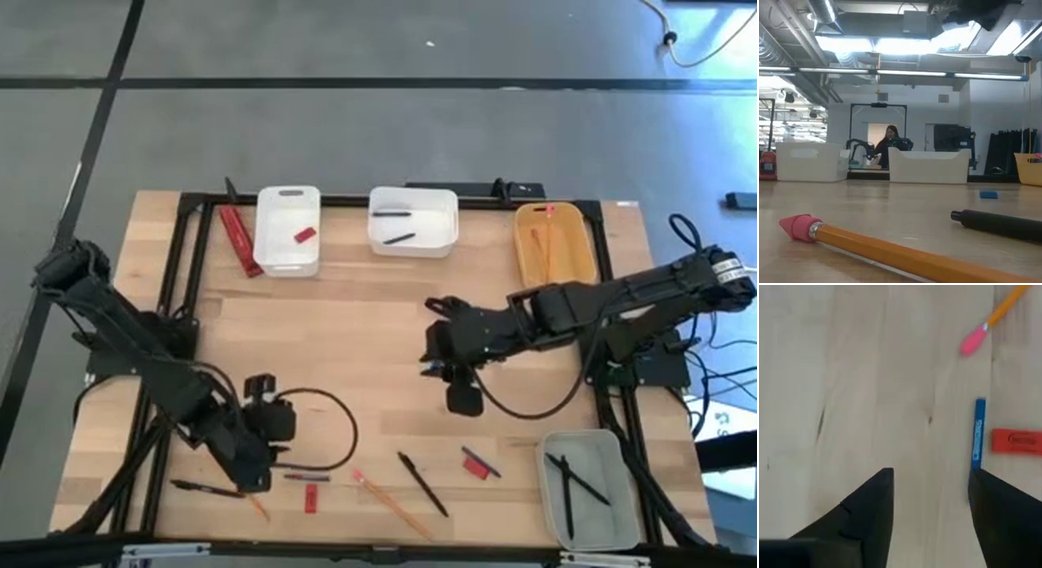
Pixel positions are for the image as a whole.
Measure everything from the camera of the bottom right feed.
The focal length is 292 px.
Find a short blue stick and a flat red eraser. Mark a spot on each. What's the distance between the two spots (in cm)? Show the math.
Short blue stick: pixel (978, 435), depth ≈ 23.7 cm
Flat red eraser: pixel (1020, 442), depth ≈ 23.7 cm
Difference in the image plane ≈ 3.4 cm
Depth difference = 23.7 - 23.7 = 0.0 cm
Straight-line distance = √(difference in the image plane² + depth difference²) = √(3.4² + 0.0²) = 3.4 cm
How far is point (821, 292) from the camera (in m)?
0.248
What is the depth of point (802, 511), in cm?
22.6
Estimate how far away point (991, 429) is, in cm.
24.3
